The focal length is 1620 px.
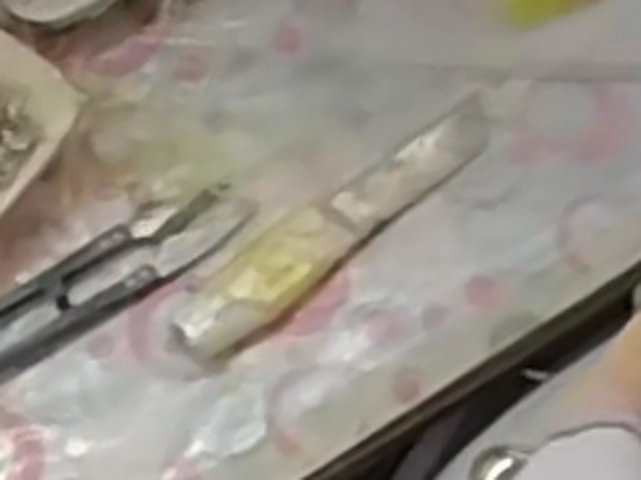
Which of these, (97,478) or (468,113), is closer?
(97,478)

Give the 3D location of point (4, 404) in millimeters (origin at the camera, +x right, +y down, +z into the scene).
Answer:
(-95, 49, 484)

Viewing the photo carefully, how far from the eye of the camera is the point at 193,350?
49.1 cm

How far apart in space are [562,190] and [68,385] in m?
0.166

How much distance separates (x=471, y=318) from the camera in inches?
19.64

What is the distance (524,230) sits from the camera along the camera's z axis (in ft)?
1.675

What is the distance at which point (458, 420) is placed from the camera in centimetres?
50.6

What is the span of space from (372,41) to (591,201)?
0.303 ft

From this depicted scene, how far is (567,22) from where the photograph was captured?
21.24 inches

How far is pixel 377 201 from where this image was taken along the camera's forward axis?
1.686 ft

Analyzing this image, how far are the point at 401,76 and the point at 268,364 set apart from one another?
114mm

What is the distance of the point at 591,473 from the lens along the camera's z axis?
1.032 ft

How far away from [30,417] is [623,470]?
0.736ft

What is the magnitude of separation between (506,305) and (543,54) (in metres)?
0.089

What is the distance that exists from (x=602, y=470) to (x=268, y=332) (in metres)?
0.194

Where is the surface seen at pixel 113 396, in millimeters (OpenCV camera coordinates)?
(-62, 47, 487)

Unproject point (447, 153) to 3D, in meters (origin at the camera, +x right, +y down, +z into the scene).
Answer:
(0.041, -0.028, 0.524)

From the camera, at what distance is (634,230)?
1.686 feet

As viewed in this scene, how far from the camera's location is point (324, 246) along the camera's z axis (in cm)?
50.2
